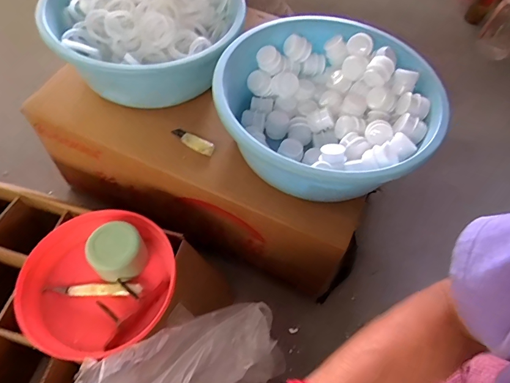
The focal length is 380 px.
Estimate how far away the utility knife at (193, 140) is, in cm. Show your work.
Opposite edges: (171, 132), (213, 151)
Physical size parallel to the image plane: about 8.7 cm
Apparent size = sqrt((213 - 171)^2 + (151 - 132)^2) = 46 px
Distance from the camera = focal length * physical size / apparent size = 380 * 8.7 / 46 = 71.9 cm
